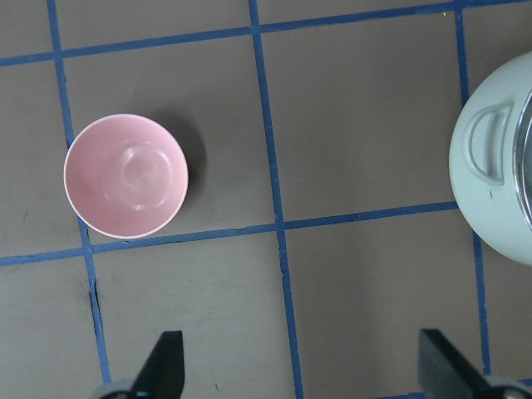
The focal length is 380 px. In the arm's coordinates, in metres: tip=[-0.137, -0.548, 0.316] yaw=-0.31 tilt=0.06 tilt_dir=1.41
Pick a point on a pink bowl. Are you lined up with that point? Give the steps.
Pink bowl: at (126, 172)
Where the gripper would land: (280, 234)
Gap right in the image ≈ -0.184 m
Gap up in the image ≈ 0.077 m
Image right, in the arm's axes = (cos(yaw), sin(yaw)) = (cos(-0.31), sin(-0.31)) = (0.952, -0.305)
Image up, in the arm's axes = (-sin(yaw), cos(yaw)) = (0.305, 0.952)
Move = gap right × image right + gap up × image up = -0.184 × (0.952, -0.305) + 0.077 × (0.305, 0.952) = (-0.152, 0.129) m
Goal = tip + move = (-0.137, -0.548) + (-0.152, 0.129) = (-0.289, -0.419) m
Length of the move = √((-0.152)² + 0.129²) = 0.199 m
Lined up (within 0.02 m)? 0.199 ≥ 0.02, so no
